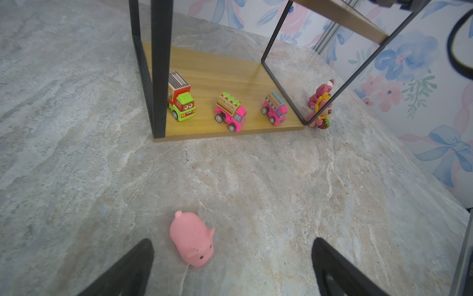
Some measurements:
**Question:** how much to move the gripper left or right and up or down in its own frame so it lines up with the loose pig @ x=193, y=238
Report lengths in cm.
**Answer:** left by 3.4 cm, then down by 4.2 cm

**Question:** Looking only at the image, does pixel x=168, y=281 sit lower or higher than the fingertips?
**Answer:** lower

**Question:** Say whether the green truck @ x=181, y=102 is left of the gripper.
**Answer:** yes

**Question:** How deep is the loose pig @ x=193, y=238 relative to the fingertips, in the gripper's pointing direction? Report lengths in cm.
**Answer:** 3.7 cm

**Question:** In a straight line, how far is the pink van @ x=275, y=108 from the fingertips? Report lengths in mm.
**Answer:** 242 mm

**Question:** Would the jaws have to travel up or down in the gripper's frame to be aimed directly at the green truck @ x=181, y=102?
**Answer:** up

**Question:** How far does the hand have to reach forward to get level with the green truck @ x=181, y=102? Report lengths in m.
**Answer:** 0.152 m

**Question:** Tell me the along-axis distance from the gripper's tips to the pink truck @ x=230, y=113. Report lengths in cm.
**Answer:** 17.5 cm

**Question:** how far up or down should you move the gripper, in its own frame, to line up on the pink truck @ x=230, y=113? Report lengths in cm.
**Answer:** up by 2.6 cm

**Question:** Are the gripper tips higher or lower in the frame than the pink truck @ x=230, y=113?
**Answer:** lower

